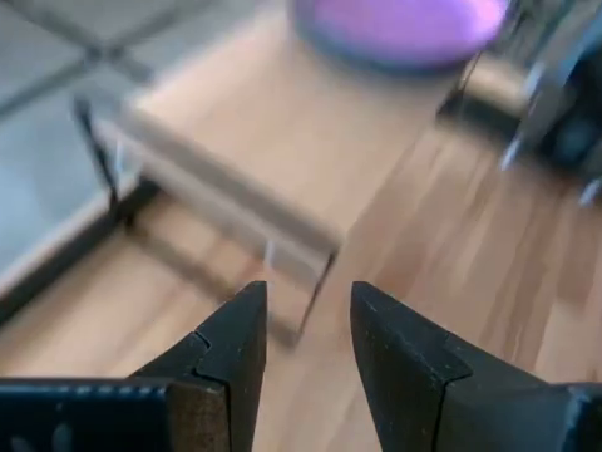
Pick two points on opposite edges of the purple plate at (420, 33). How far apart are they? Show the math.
Physical span ≈ 15.3 cm
Opposite edges: (312, 33), (497, 33)
Apparent span = 497 - 312 = 185 px
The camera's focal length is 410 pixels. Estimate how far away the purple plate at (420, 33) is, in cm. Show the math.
Depth = focal length × physical span / apparent span = 410 × 15.3 / 185 = 33.9 cm
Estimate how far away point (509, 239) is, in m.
0.470
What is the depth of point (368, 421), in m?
0.339
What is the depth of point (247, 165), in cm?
28.6
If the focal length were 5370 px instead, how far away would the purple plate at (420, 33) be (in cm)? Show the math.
Depth = focal length × physical span / apparent span = 5370 × 15.3 / 185 = 444.1 cm
